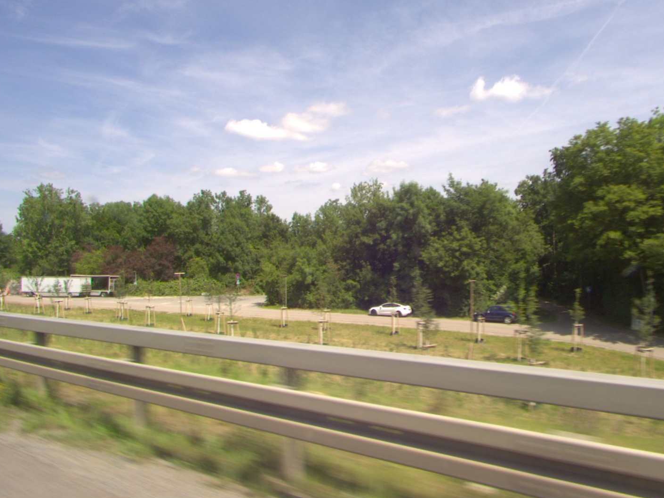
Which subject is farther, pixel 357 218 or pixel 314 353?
pixel 357 218

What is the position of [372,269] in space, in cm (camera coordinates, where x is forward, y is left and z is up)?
(5502, -484, -243)

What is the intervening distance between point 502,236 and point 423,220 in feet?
31.8

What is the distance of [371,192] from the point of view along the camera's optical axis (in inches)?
2936

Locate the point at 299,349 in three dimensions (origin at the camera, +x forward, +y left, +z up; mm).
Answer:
(29325, 2035, -6135)

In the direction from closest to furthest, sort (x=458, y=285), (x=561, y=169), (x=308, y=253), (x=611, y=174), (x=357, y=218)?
(x=611, y=174)
(x=458, y=285)
(x=357, y=218)
(x=308, y=253)
(x=561, y=169)

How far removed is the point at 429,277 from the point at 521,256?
10138mm

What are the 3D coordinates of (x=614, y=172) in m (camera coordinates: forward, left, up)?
(35.62, -22.87, 6.04)

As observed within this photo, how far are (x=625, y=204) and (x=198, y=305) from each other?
50848 millimetres

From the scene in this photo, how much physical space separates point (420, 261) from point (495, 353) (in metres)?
23.9

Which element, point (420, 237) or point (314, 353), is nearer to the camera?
point (314, 353)

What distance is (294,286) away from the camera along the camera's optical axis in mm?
58173

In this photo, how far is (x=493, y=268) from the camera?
4951 cm

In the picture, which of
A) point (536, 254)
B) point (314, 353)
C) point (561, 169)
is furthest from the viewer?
point (561, 169)

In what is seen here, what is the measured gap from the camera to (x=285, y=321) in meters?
47.5

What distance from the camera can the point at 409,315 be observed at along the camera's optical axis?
4815 cm

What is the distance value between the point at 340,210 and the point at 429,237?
27795mm

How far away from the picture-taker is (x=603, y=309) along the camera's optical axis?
4852 cm

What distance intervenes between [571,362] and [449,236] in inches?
883

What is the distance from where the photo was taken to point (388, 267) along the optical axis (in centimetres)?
5507

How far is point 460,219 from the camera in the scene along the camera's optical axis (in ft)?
183

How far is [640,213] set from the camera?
3208 centimetres

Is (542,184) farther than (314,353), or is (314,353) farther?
(542,184)
